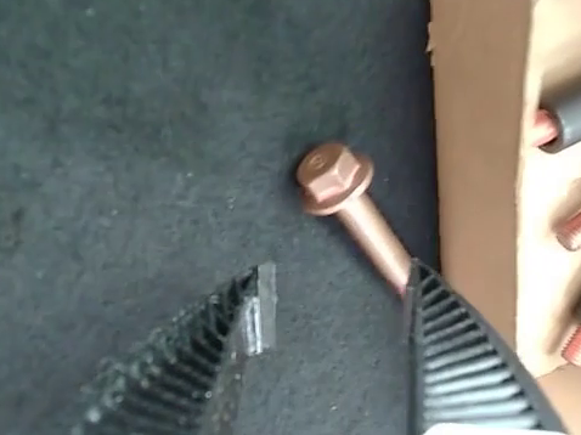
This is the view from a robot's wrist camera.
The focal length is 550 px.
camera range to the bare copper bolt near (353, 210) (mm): 154
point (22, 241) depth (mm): 137
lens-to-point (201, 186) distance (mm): 146
